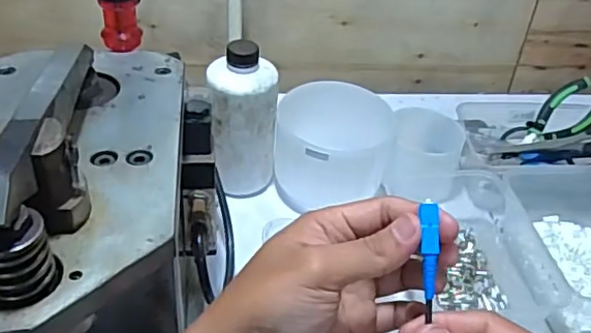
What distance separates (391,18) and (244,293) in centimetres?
69.1

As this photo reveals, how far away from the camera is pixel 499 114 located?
28.63 inches

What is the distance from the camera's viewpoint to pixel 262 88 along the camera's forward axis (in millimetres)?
579

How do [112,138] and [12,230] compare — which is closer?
[12,230]

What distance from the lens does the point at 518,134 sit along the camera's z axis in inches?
27.91

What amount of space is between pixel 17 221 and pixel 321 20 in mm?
700

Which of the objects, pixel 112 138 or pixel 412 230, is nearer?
pixel 412 230

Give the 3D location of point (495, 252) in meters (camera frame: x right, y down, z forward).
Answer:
(0.202, 0.087, 0.613)

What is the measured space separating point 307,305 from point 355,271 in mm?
29

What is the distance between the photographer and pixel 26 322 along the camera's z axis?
0.854 ft

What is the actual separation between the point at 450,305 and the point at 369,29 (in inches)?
19.45

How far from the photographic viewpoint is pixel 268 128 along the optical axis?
24.34 inches

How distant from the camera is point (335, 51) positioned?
3.043 ft

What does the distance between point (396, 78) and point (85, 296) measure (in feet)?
2.514

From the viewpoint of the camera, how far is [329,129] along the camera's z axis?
2.072ft

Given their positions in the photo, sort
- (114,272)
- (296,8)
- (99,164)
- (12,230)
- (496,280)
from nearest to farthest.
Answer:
(12,230), (114,272), (99,164), (496,280), (296,8)

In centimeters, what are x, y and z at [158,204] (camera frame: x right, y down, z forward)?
(-7.2, 2.0, 32.1)

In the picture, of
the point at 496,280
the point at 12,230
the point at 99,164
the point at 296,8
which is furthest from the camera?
the point at 296,8

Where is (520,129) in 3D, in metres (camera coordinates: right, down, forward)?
(0.263, -0.043, 0.711)

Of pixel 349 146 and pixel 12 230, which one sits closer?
pixel 12 230

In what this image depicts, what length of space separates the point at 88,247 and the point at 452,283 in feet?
1.230

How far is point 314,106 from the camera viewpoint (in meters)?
0.634

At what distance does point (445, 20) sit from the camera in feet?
3.033
